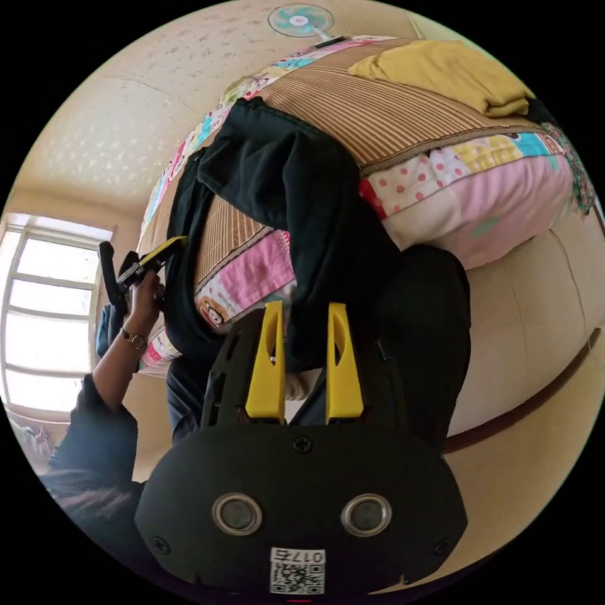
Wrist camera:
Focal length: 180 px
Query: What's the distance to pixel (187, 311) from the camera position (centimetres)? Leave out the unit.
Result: 30.0
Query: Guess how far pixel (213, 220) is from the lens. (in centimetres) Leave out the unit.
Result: 29.5
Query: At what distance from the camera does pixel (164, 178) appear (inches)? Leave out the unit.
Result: 35.8
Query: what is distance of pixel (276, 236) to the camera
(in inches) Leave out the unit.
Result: 7.4
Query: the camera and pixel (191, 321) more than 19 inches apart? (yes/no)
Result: No.
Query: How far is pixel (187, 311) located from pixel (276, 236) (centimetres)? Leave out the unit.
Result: 23.8
